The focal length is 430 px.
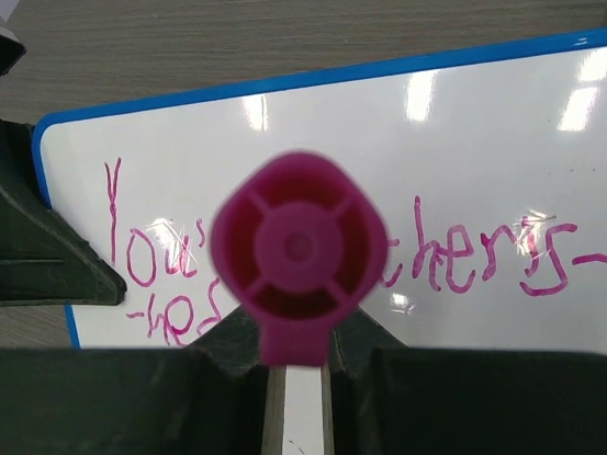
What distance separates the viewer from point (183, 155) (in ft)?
0.678

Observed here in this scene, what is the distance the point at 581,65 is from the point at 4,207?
0.271 metres

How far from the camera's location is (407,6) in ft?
1.175

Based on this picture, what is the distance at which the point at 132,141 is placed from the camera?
216 mm

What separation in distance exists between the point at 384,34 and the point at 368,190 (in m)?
0.234

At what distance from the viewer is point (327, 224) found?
6.9cm

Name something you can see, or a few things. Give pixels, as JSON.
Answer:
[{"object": "magenta plastic marker", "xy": [294, 253]}]

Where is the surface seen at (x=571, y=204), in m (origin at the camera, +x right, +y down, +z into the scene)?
(0.096, -0.008, 0.150)

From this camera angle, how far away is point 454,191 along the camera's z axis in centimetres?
16.4

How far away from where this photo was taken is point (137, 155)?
0.217 meters

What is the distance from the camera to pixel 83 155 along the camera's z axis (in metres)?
0.230

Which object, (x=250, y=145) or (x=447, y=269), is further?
(x=250, y=145)

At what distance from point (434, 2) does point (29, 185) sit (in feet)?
1.071

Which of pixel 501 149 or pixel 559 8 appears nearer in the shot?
pixel 501 149

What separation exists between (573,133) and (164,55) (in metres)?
0.410

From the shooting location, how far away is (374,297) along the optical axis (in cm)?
18.7

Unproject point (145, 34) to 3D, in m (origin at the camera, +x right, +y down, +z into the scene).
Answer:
(-0.173, -0.211, 0.470)

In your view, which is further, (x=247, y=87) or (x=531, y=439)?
(x=247, y=87)
